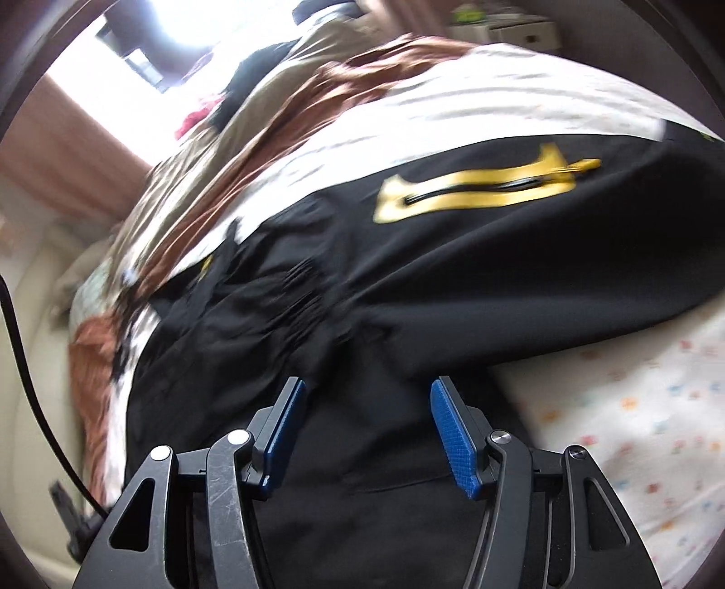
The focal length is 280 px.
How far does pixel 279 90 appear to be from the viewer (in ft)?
1.747

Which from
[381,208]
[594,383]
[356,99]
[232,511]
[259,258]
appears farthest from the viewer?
[356,99]

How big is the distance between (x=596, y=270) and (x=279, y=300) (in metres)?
0.233

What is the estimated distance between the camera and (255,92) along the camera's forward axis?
1.799 ft

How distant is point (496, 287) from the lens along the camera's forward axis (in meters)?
0.137

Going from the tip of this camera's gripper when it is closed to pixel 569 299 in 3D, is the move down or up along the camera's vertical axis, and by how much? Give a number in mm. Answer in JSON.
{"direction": "up", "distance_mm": 43}

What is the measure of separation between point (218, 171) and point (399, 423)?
70.9 cm

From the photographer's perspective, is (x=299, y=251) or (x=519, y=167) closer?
(x=519, y=167)

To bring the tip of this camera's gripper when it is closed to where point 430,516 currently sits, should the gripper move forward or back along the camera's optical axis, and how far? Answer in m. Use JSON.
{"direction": "back", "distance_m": 0.023}

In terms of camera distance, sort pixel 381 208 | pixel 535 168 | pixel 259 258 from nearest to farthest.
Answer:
pixel 535 168 → pixel 381 208 → pixel 259 258

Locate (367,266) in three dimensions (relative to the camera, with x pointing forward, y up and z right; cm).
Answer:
(20.8, 3.4, 0.1)

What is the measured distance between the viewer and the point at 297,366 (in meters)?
0.189

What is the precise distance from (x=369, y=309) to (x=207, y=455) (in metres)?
0.134

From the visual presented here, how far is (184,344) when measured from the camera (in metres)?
0.302

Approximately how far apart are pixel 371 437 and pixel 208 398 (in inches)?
7.02

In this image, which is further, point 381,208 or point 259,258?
point 259,258

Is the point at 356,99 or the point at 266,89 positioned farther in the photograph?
the point at 266,89

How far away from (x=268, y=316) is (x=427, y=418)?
0.157m

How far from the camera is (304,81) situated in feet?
1.733

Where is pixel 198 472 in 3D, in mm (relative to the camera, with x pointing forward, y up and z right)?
(60, -46, -48)

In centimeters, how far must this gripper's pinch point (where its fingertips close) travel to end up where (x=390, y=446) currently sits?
3.7

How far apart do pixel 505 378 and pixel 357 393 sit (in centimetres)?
8.4

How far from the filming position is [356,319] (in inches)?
7.24

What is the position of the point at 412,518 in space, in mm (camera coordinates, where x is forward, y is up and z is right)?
(109, -102, 23)

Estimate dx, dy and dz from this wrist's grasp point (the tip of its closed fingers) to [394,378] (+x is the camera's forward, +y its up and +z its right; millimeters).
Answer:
(21, 0, 15)

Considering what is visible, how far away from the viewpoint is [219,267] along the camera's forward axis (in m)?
0.339

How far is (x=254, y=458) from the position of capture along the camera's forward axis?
0.225 ft
